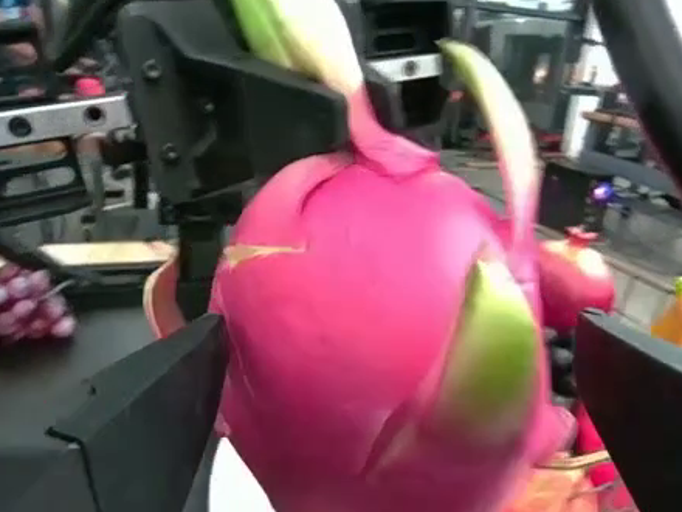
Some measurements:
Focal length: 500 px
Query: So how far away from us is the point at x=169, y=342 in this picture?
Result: It's roughly 9.1 cm from the lens.
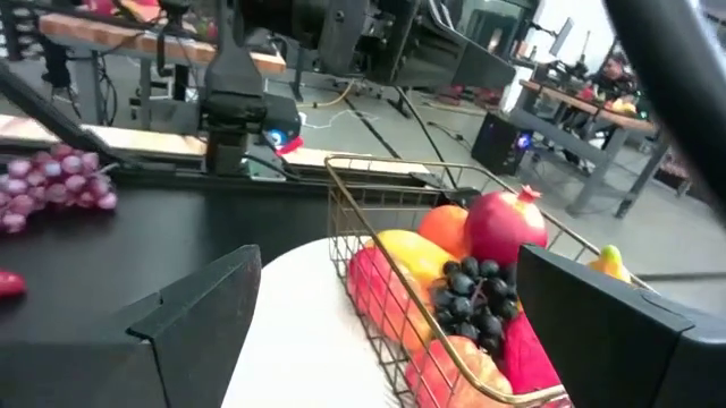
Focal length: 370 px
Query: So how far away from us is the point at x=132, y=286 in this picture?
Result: It's roughly 33.5 cm from the lens.
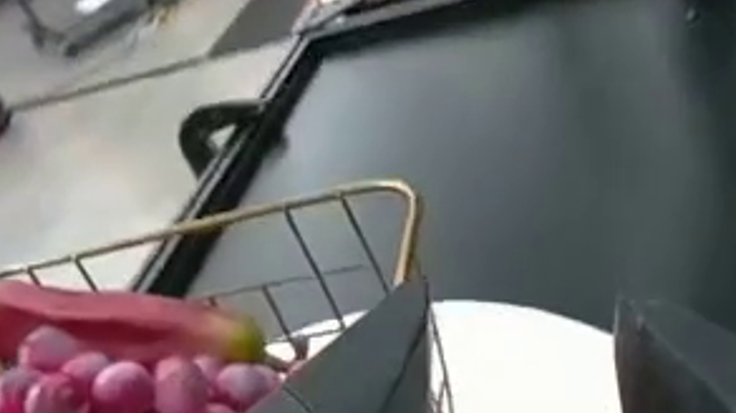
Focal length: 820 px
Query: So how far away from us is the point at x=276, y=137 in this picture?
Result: It's roughly 67.4 cm from the lens.
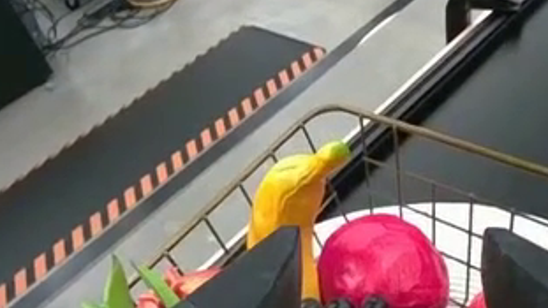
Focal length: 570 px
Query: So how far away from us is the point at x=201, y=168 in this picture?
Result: It's roughly 182.9 cm from the lens.
